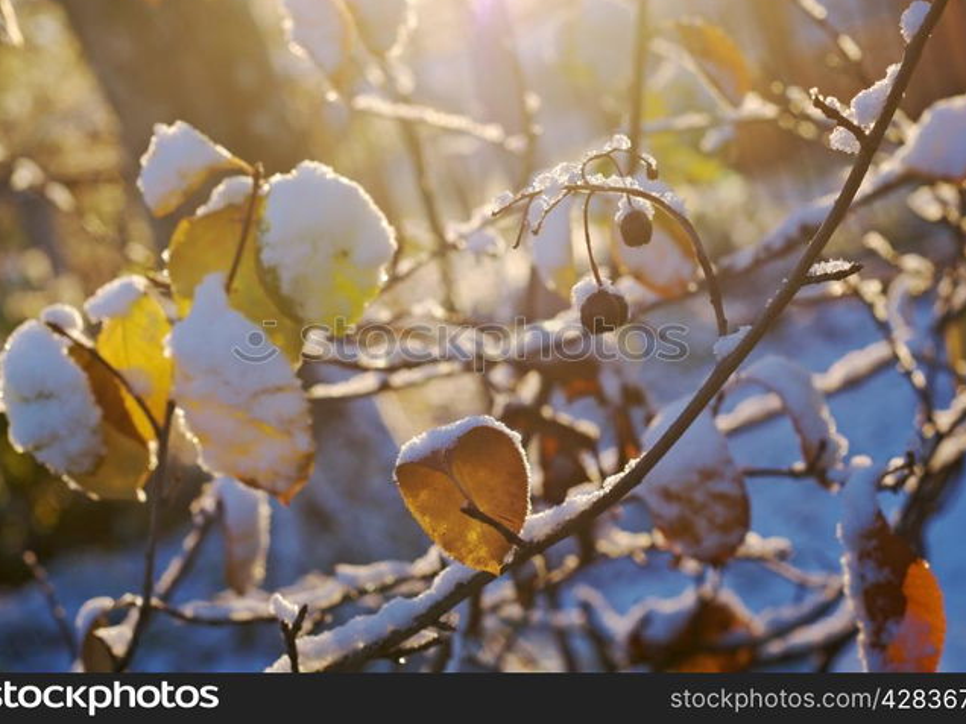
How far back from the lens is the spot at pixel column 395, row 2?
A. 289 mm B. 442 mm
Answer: B
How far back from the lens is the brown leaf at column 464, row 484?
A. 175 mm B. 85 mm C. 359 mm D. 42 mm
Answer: C
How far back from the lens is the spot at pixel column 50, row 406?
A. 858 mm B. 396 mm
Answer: B
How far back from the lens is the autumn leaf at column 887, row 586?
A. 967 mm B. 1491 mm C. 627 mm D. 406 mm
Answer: D
